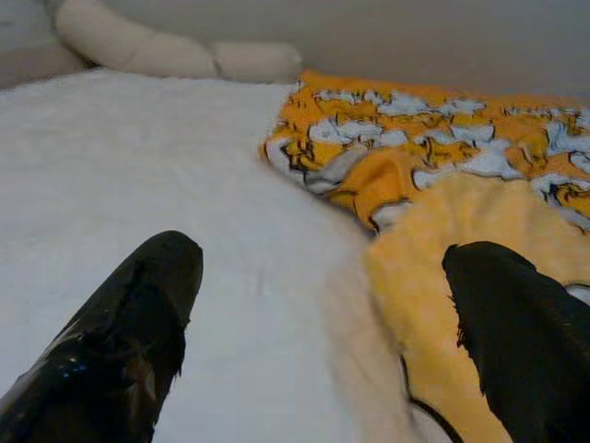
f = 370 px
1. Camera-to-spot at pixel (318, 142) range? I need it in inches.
22.3
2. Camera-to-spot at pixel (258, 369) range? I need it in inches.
11.3
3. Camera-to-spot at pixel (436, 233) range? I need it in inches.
12.8
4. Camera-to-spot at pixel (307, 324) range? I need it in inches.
12.9
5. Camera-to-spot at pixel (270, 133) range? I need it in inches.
28.4
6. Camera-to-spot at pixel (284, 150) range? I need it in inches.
22.2
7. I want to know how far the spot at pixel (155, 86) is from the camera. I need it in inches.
39.6
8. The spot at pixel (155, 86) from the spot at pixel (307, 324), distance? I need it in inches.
35.4
